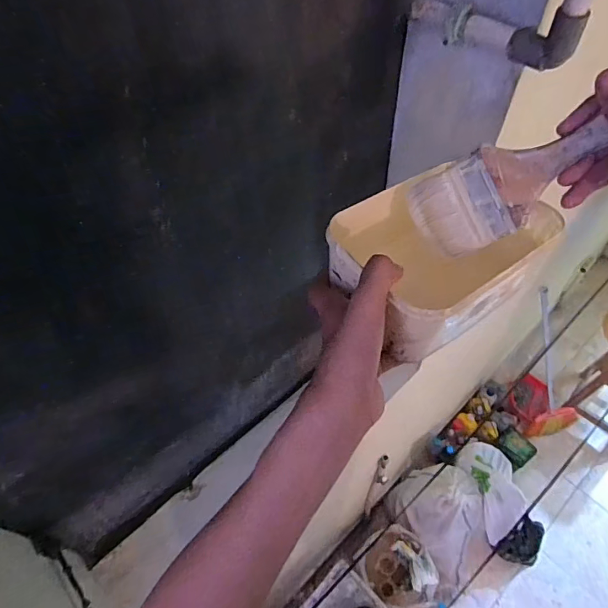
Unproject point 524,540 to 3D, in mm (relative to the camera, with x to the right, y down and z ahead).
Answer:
(1054, 1130, 2092)

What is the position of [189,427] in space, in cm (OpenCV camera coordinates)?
(-22.5, 24.2, 85.9)

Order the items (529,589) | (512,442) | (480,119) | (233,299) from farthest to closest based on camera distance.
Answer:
(512,442)
(529,589)
(233,299)
(480,119)

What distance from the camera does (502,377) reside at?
255.5 centimetres

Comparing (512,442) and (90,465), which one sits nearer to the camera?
(90,465)

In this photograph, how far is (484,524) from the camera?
2.132 m

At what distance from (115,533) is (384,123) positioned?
0.852 meters

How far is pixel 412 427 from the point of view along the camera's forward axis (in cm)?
230.6

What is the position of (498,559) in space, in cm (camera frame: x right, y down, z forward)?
(96.6, 127.0, 217.4)

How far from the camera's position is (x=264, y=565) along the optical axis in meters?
0.314

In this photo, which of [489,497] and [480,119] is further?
[489,497]

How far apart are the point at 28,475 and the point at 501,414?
239.5cm

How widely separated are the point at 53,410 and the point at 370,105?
65.9cm

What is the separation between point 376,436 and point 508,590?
0.950m

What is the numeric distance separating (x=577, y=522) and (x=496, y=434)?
0.569m

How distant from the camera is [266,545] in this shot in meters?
0.315

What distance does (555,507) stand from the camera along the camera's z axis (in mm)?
2192

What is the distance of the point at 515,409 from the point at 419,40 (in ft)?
8.240

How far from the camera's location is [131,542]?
0.828 meters

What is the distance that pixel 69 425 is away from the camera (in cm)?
69.8

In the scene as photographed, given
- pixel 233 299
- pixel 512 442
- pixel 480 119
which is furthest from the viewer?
pixel 512 442

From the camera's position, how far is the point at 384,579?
6.197ft

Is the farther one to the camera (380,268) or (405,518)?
(405,518)
